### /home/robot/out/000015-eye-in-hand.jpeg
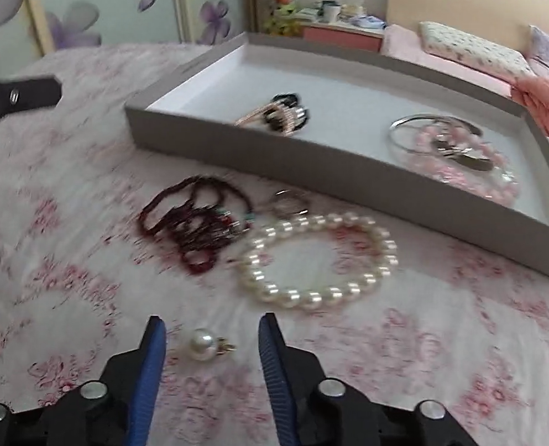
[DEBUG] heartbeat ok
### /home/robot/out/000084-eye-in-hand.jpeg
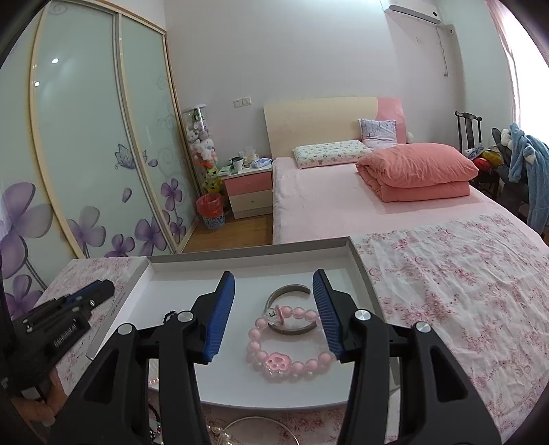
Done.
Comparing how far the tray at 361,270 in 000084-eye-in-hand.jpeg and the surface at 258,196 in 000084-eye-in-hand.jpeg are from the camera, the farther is the surface at 258,196 in 000084-eye-in-hand.jpeg.
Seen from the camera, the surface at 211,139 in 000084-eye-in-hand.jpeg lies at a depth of 80.0 inches.
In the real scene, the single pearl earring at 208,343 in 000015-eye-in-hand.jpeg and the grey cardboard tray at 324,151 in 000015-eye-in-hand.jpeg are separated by 4.4 inches, point to point.
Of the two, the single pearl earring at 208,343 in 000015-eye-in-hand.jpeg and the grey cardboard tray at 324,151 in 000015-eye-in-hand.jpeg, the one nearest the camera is the single pearl earring.
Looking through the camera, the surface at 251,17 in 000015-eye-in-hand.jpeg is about 79.4 inches away.
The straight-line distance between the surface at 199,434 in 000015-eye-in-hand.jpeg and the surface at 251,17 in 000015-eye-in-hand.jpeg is 95.2 inches.
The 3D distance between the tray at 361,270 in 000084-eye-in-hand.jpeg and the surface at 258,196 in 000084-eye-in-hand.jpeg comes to 69.2 inches.
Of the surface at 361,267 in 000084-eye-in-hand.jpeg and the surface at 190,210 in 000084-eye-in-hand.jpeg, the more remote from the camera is the surface at 190,210 in 000084-eye-in-hand.jpeg.
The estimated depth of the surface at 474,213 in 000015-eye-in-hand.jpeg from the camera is 6.4 inches.
